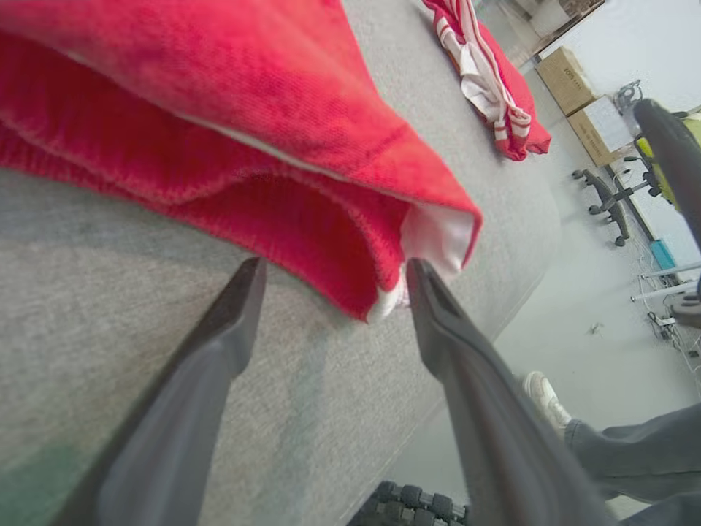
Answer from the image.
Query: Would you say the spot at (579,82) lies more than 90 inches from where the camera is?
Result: Yes.
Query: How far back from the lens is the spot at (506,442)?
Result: 2.5 inches.
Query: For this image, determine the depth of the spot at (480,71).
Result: 12.6 inches.
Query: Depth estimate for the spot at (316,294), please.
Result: 5.3 inches.
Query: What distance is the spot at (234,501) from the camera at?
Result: 3.9 inches.
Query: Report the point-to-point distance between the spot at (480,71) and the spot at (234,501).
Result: 14.1 inches.
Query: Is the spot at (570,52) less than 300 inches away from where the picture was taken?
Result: Yes.
